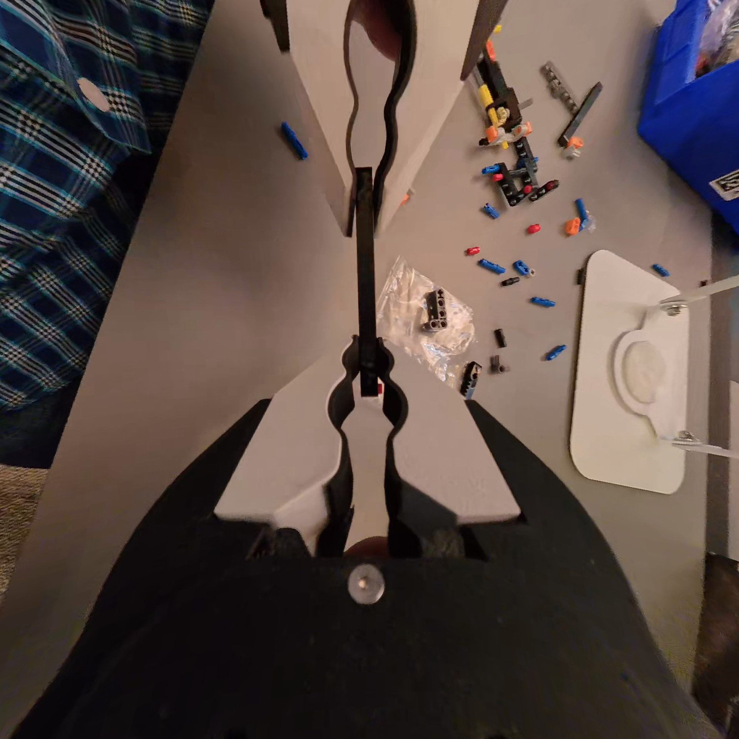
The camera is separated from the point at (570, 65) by 32.5 cm.
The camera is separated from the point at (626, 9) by 37.0 cm.
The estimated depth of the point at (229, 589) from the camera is 4.9 cm.
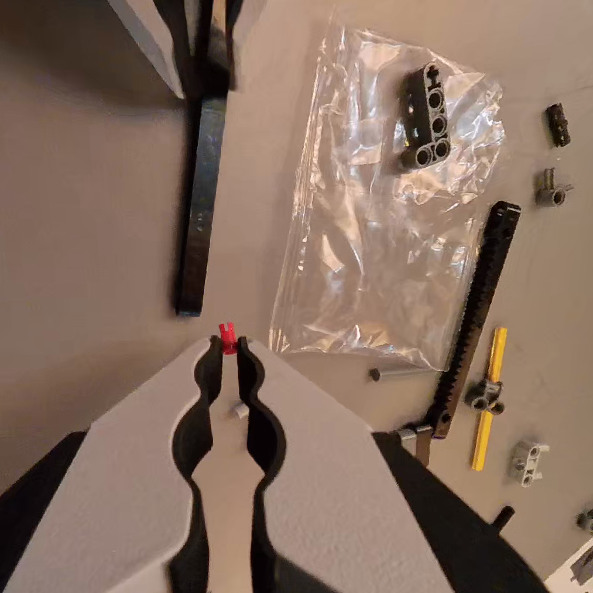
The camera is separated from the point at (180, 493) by 7.3 cm.
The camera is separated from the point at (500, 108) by 21.3 cm.
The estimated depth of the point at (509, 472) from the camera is 25.2 cm.
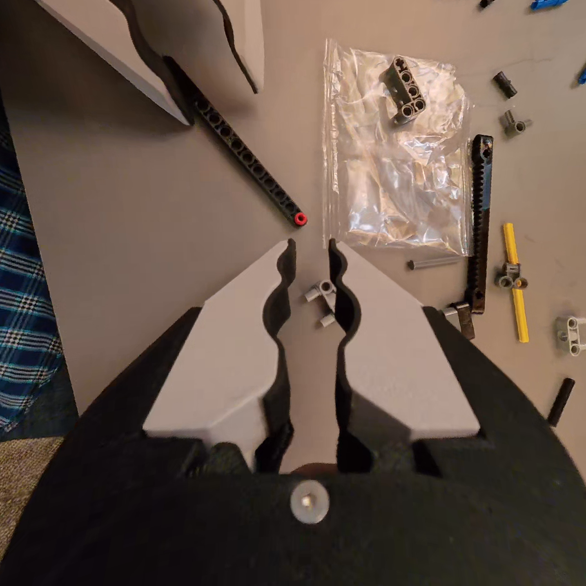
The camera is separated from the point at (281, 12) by 16.7 cm.
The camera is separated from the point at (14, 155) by 17.6 cm.
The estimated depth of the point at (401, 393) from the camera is 7.0 cm.
